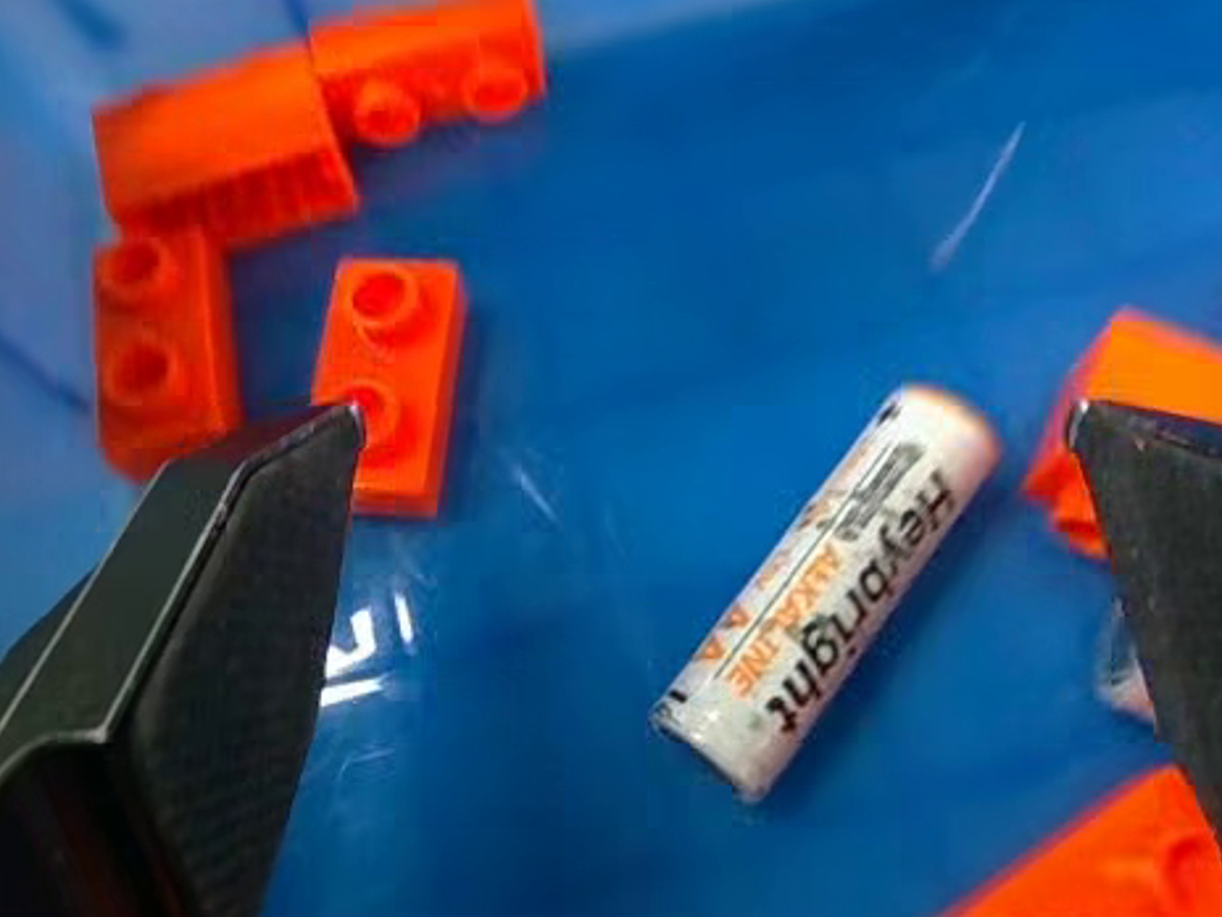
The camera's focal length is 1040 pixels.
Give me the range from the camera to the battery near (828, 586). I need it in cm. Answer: 11.8 centimetres.
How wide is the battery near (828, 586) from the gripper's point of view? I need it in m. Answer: 0.015 metres.
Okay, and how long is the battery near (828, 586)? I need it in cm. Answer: 5.2 centimetres.
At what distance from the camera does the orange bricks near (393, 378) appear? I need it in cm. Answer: 13.4 centimetres.
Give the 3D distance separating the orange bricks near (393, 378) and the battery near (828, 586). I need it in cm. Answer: 5.9 centimetres.
